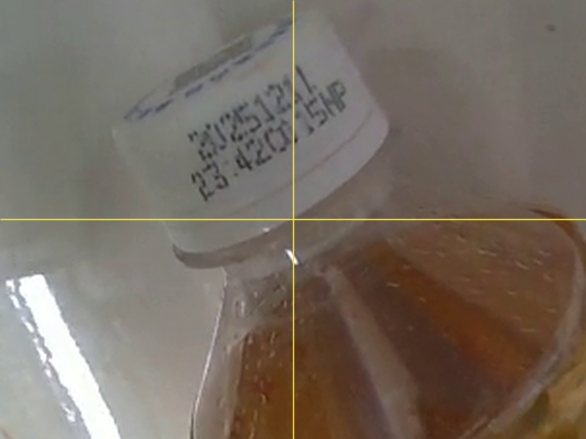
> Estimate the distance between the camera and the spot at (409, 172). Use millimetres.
131
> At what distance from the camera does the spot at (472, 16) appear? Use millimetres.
123
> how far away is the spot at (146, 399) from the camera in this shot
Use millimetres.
142
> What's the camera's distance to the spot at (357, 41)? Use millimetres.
123
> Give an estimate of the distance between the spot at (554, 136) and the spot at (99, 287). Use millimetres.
84
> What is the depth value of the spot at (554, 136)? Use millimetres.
132
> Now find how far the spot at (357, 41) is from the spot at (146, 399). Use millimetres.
75
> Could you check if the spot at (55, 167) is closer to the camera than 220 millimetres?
yes
